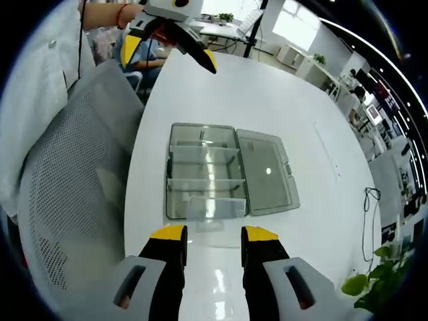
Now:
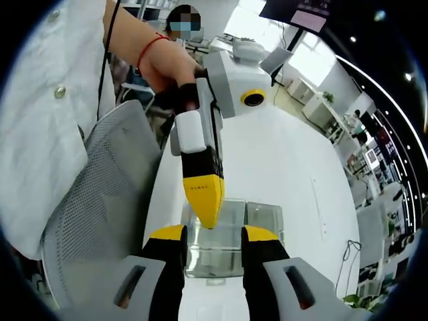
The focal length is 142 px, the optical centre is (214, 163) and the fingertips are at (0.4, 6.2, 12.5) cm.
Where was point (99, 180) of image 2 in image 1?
[80, 130]
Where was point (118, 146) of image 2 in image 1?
[98, 98]
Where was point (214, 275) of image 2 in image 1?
[207, 217]
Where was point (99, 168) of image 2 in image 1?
[81, 116]
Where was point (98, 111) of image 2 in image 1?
[79, 69]
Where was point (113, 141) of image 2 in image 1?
[94, 94]
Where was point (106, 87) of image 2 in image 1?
[85, 49]
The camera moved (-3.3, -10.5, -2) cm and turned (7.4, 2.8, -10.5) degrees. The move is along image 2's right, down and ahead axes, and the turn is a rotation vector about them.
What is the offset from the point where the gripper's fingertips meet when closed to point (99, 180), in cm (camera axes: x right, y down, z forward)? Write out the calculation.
Match in image 1: (80, 130)
Lens distortion: too large to triangulate
Depth by eye ~ 16.6 cm
Right of the camera ~ -18.0 cm
Down from the camera ~ 2.7 cm
From the fingertips = (right, down, depth) - fingertips = (-18.0, 2.7, 16.6) - (0.4, 6.2, 12.5) = (-18.4, -3.5, 4.1) cm
Between the fingers? no
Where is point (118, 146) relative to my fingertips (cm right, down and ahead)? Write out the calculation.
Match in image 1: (98, 98)
Lens distortion: too large to triangulate
Depth by eye ~ 20.0 cm
Right of the camera ~ -16.5 cm
Down from the camera ~ -2.9 cm
From the fingertips = (right, down, depth) - fingertips = (-16.5, -2.9, 20.0) - (0.4, 6.2, 12.5) = (-16.9, -9.1, 7.5) cm
Between the fingers? no
